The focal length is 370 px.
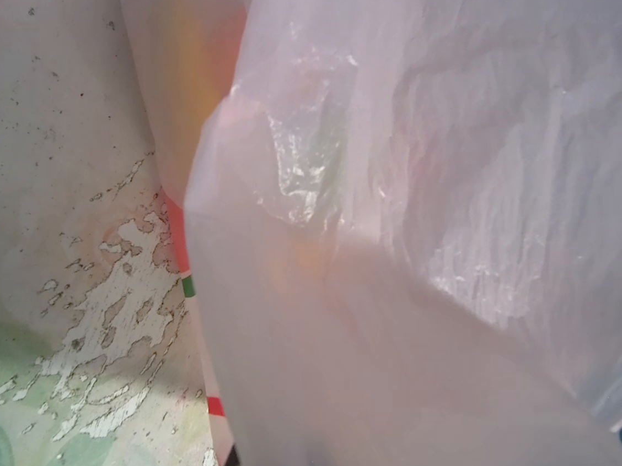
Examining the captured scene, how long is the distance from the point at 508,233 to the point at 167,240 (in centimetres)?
16.8

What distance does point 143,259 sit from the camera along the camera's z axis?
0.198 m

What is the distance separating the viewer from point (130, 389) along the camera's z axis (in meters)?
0.188

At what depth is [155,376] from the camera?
198 millimetres

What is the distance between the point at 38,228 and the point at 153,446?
123 millimetres

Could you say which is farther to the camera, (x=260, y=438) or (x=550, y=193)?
(x=550, y=193)

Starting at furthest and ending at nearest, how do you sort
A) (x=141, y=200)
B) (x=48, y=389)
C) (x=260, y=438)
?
(x=141, y=200) → (x=48, y=389) → (x=260, y=438)

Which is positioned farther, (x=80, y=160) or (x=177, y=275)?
(x=177, y=275)

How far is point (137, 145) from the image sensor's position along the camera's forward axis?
0.200 m

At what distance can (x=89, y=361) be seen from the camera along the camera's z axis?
17.5 centimetres

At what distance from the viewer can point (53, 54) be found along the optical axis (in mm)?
174

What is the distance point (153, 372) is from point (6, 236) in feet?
0.318

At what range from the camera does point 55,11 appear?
0.578 ft

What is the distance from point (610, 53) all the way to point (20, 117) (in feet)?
0.763

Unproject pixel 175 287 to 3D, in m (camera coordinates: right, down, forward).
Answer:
(-0.081, 0.030, 0.210)

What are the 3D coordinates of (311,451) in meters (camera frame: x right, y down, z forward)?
(0.000, 0.042, 0.076)

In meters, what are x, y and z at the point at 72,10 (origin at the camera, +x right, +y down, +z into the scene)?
(-0.124, -0.108, 0.182)

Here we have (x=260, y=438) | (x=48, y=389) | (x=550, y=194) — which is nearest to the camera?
(x=260, y=438)

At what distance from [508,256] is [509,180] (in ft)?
0.078

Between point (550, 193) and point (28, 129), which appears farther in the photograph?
point (28, 129)

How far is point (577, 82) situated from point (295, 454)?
0.441 feet

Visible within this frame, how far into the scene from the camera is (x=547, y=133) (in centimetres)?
12.9

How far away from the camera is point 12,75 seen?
0.528ft
